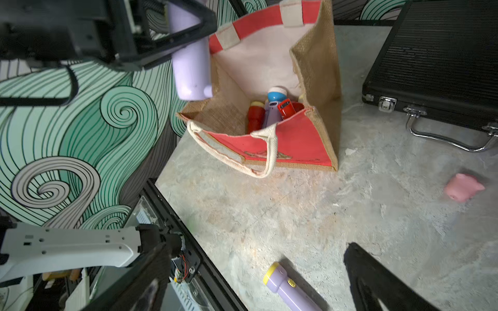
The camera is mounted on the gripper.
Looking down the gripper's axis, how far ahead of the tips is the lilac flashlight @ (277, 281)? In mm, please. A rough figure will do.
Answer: 134 millimeters
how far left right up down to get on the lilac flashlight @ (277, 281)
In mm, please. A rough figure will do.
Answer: right by 44 millimeters, down by 262 millimeters
